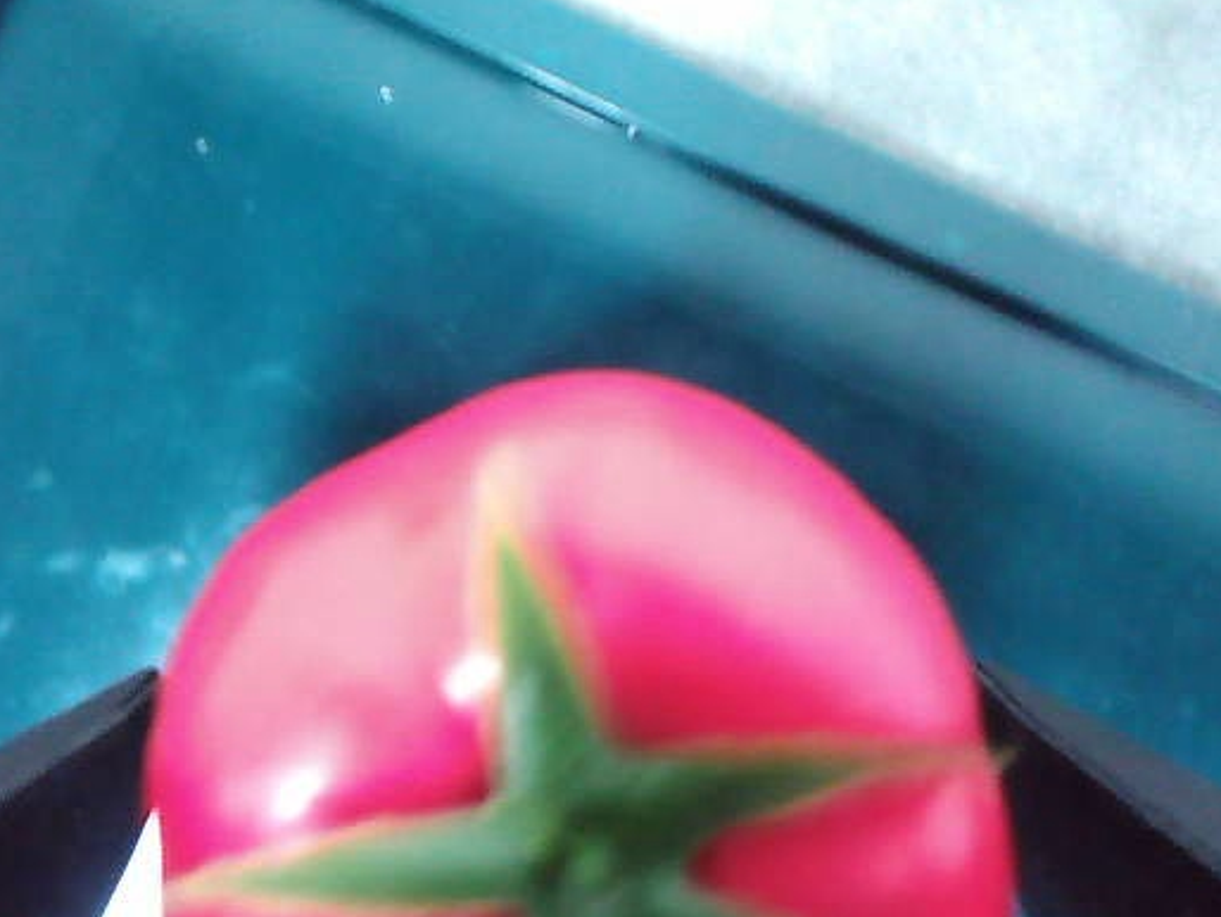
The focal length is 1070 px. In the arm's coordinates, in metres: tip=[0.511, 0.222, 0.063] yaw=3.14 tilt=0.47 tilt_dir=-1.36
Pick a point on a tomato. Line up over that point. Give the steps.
Tomato: at (576, 709)
Where the gripper would land: (573, 700)
Offset right in the image ~ 0.004 m
Offset up in the image ~ 0.006 m
Image right, in the arm's axes = (cos(yaw), sin(yaw)) = (cos(3.14), sin(3.14)) = (-1.000, 0.002)
Image up, in the arm's axes = (-sin(yaw), cos(yaw)) = (-0.002, -1.000)
Move = offset right * image right + offset up * image up = 0.004 * (-1.000, 0.002) + 0.006 * (-0.002, -1.000) = (-0.004, -0.006) m
Target = tip + move = (0.511, 0.222) + (-0.004, -0.006) = (0.507, 0.216) m
Distance to move = sqrt((-0.004)**2 + (-0.006)**2) = 0.007 m
Lined up to begin with (within 0.02 m)? 0.007 < 0.02, so yes
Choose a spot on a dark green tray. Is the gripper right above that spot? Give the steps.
Dark green tray: at (210, 179)
Where the gripper would land: (573, 700)
Offset right in the image ~ -0.049 m
Offset up in the image ~ 0.065 m
Image right, in the arm's axes = (cos(yaw), sin(yaw)) = (cos(3.14), sin(3.14)) = (-1.000, 0.002)
Image up, in the arm's axes = (-sin(yaw), cos(yaw)) = (-0.002, -1.000)
Move = offset right * image right + offset up * image up = -0.049 * (-1.000, 0.002) + 0.065 * (-0.002, -1.000) = (0.049, -0.065) m
Target = tip + move = (0.511, 0.222) + (0.049, -0.065) = (0.560, 0.157) m
Distance to move = sqrt(0.049**2 + (-0.065)**2) = 0.081 m
Lined up (within 0.02 m)? 0.081 >= 0.02, so no
